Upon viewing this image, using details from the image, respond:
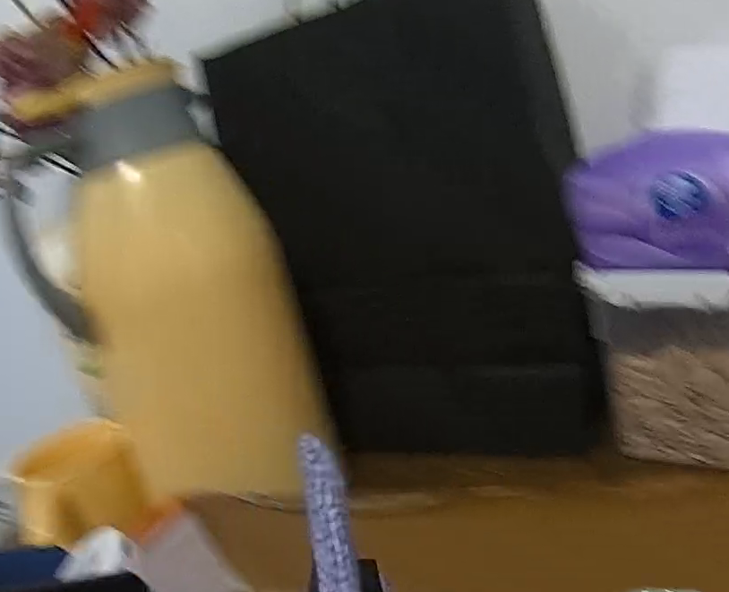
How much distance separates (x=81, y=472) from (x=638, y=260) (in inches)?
14.60

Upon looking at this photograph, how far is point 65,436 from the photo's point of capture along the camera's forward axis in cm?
47.4

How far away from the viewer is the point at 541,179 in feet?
1.246

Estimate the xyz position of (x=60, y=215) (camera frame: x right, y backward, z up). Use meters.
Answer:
(-0.377, -0.774, 0.113)

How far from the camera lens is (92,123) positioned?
1.220 feet

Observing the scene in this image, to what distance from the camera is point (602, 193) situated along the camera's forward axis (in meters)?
0.352

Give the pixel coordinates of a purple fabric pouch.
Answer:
(332, 578)

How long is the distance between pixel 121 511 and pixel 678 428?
1.220ft

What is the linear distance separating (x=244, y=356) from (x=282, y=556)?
12.4 centimetres

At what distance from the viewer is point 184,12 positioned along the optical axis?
589mm

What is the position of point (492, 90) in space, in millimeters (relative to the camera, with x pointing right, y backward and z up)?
(75, -377, 124)

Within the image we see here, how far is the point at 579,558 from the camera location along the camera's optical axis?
0.867 ft

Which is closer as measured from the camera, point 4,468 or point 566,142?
point 566,142

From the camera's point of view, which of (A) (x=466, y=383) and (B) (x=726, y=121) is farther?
(A) (x=466, y=383)

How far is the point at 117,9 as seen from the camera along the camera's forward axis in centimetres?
39.0

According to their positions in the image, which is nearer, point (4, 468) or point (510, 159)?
point (510, 159)

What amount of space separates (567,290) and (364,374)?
0.167 metres

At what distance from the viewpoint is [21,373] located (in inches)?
36.48
